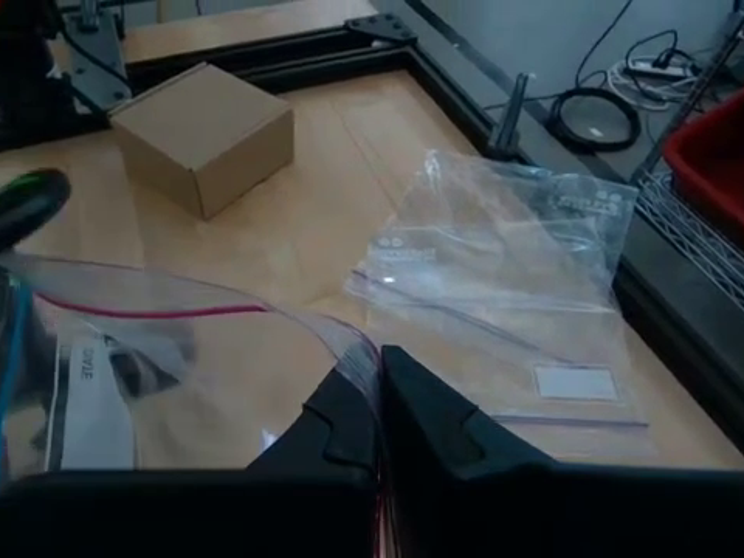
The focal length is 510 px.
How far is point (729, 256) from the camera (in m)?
0.961
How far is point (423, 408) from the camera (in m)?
0.073
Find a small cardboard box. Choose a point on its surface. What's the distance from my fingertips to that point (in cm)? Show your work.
Where the fingertips would meet: pixel (372, 366), depth ≈ 10.9 cm
Small cardboard box: pixel (205, 129), depth ≈ 38.5 cm
Forward = object depth − fingertip depth = 38.5 − 10.9 = 27.6 cm
Right of the fingertips ≈ -10.1 cm
Down from the fingertips ≈ -13.4 cm
Distance = √(forward² + right² + down²) = √(27.6² + (-10.1)² + (-13.4)²) = 32.3 cm
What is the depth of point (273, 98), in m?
0.409
